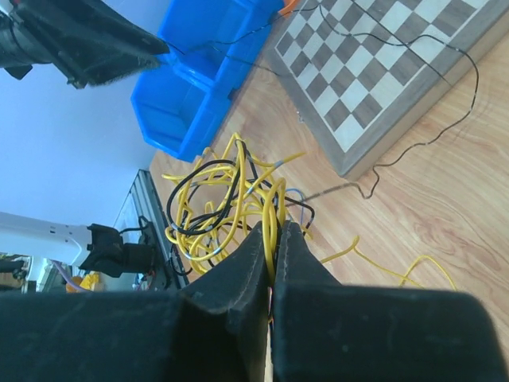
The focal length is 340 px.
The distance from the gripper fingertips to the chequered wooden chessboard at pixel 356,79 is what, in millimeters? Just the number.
296
